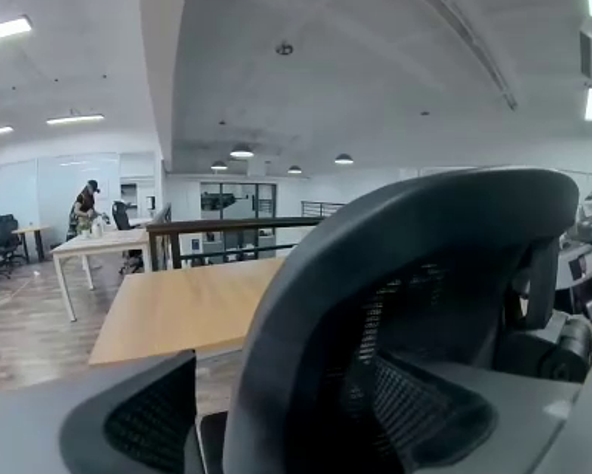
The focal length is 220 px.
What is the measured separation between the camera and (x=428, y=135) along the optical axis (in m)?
5.37

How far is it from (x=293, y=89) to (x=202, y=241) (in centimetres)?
690.9

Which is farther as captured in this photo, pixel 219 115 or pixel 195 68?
pixel 219 115

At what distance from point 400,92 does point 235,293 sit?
4.92 metres

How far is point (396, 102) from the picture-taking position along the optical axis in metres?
4.26

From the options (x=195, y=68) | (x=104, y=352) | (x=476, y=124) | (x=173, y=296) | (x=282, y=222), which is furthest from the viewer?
(x=476, y=124)

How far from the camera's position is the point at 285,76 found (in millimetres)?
3568

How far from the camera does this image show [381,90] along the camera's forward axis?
3.90m

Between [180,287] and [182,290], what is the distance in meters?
0.04

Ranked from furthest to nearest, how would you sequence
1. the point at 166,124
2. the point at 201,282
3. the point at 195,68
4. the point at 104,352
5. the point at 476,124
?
the point at 476,124 > the point at 195,68 > the point at 166,124 > the point at 201,282 > the point at 104,352

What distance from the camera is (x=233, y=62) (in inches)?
121.58

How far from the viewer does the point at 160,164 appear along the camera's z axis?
486.9 centimetres

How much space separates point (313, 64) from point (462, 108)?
351.4 cm

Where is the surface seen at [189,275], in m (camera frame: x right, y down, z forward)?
(-0.602, 0.215, 1.176)

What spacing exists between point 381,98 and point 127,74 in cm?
510.2

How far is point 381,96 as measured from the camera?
13.487 ft

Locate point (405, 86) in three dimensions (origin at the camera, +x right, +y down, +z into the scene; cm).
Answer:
(209.9, -290.4, 362.2)

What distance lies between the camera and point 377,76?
343.3 centimetres

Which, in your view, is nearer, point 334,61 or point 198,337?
point 198,337

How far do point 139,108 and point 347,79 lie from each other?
4.70 meters

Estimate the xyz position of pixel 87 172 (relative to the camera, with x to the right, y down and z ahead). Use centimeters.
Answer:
(-466.9, -152.7, 382.1)

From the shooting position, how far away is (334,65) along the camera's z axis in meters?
3.23

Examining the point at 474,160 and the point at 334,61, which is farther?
the point at 474,160
